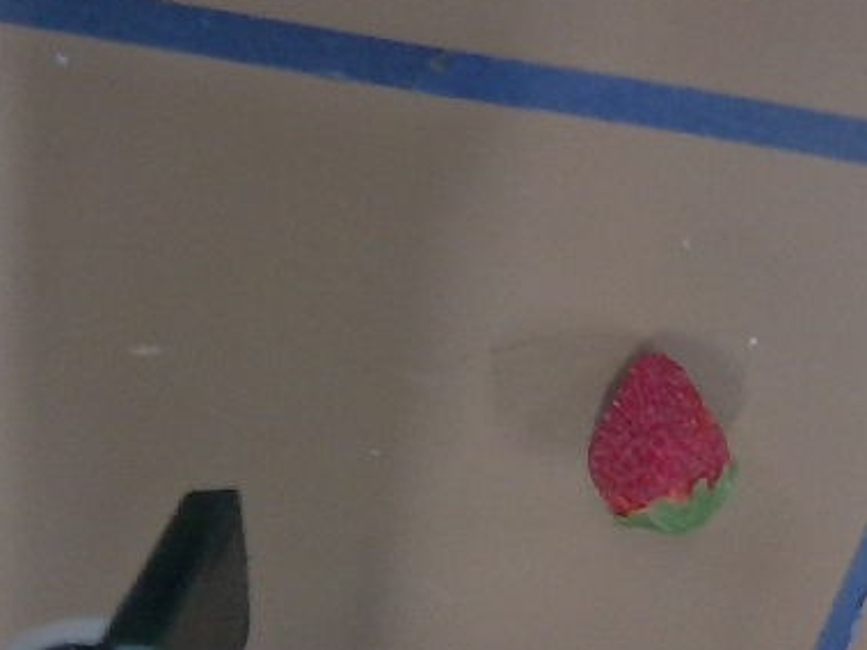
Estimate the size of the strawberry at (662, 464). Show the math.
Real size ~ 3.4 cm
Edge pixels: (616, 389), (699, 524)
Apparent size = sqrt((699 - 616)**2 + (524 - 389)**2) = 158 px
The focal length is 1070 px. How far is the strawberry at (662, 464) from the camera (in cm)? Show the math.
Depth = focal length * real size / apparent size = 1070 * 3.4 / 158 = 23.0 cm
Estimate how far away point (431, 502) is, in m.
0.26
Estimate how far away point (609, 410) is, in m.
0.24
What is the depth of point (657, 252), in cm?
24.2
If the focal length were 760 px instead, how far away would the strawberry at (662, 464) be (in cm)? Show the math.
Depth = focal length * real size / apparent size = 760 * 3.4 / 158 = 16.4 cm
